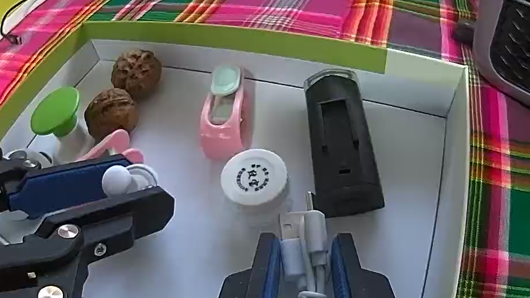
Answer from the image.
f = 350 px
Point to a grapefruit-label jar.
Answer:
No grapefruit-label jar visible
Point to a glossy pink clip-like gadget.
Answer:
(223, 110)
